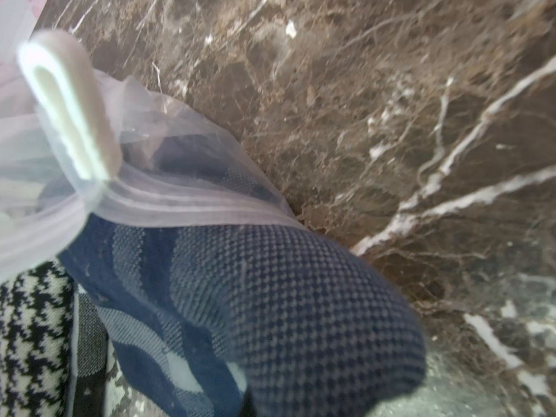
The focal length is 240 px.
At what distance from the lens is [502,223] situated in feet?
0.361

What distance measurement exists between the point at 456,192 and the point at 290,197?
9.3cm

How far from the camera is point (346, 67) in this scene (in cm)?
14.7

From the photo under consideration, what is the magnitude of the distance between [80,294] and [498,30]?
336 millimetres

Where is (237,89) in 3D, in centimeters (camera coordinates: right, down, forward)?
(-3.1, -8.5, 18.6)

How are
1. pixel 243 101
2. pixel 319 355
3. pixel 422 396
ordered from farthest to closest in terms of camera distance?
pixel 243 101
pixel 422 396
pixel 319 355

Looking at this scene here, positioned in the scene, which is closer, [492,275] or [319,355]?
[319,355]

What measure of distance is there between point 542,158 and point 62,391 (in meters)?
0.355

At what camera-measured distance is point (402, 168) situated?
0.429 feet

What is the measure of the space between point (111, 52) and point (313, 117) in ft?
0.838

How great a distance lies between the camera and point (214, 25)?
199 mm

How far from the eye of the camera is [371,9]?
14.1cm

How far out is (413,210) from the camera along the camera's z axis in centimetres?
12.7

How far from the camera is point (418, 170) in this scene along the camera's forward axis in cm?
12.7

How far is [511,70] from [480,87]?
0.042 ft

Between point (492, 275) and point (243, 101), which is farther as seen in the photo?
point (243, 101)

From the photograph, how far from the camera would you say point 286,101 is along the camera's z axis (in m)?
0.166

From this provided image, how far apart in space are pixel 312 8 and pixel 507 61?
0.376 feet

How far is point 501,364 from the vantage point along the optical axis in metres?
0.109

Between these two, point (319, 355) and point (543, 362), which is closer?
point (319, 355)

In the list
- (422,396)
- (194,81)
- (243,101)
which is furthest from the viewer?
(194,81)

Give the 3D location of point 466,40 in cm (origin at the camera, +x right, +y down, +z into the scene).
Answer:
(9.6, -8.0, 11.9)

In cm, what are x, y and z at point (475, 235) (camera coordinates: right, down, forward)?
(9.7, 1.3, 11.5)
